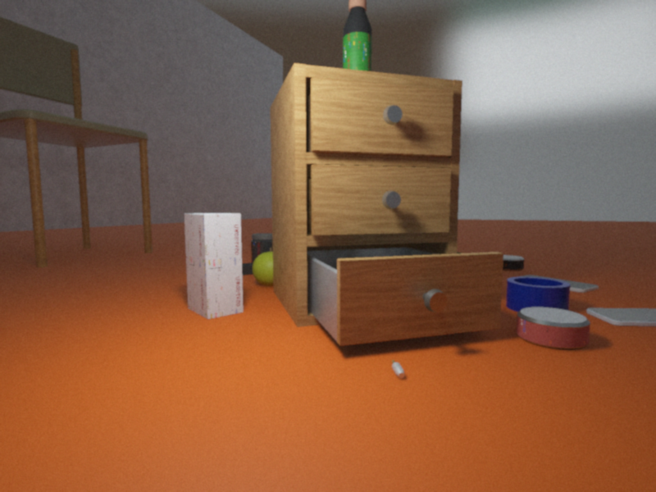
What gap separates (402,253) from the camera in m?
0.75

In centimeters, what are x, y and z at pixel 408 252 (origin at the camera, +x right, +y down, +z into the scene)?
(15.4, 1.2, 73.4)

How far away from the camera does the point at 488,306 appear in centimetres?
50.6

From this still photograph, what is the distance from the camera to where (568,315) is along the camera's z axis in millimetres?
514

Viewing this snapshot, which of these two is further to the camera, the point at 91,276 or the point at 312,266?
the point at 91,276

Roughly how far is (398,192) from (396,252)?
7.10 inches

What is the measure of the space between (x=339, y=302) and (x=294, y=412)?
0.14 metres

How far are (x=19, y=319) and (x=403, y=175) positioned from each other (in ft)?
2.16

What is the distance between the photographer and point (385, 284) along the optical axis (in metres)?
0.46

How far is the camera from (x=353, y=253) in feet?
2.35

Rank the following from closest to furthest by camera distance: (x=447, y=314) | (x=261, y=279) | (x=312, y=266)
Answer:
(x=447, y=314)
(x=312, y=266)
(x=261, y=279)

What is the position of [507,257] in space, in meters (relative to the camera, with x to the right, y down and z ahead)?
(0.513, 0.032, 1.095)

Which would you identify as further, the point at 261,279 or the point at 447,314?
the point at 261,279

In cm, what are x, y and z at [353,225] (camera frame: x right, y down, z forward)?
(3.9, -3.1, 57.5)

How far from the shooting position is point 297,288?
57.2 cm

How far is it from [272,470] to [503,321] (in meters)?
0.46

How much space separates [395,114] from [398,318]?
28.6 cm

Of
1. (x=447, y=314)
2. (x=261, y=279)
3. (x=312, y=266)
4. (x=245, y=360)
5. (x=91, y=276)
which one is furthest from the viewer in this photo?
(x=91, y=276)

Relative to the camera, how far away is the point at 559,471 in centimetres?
26.3

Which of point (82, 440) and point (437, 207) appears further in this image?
point (437, 207)

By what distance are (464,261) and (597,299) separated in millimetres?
437

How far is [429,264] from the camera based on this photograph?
0.47 meters

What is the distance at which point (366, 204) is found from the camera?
577 mm
